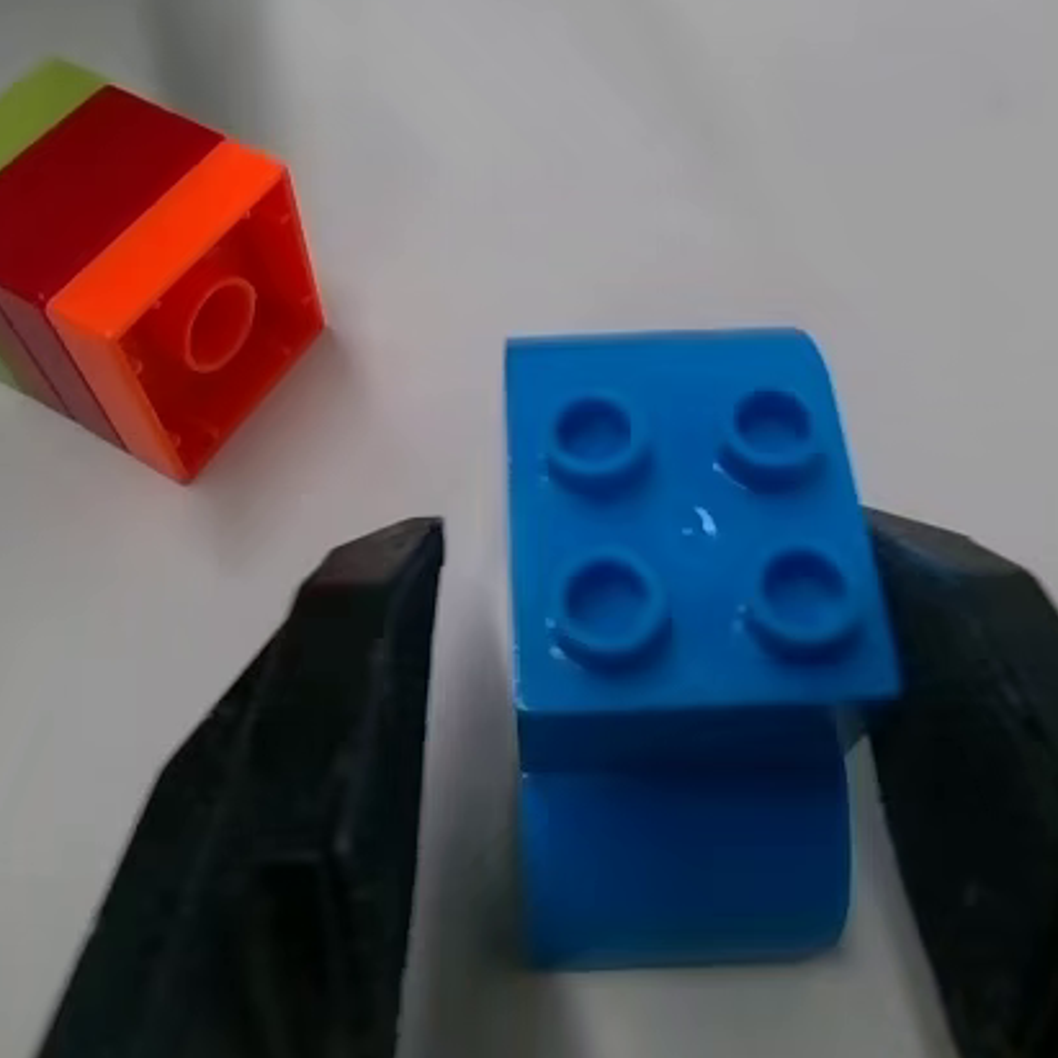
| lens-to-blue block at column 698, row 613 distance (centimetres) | 8 |
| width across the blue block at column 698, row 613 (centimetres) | 3 |
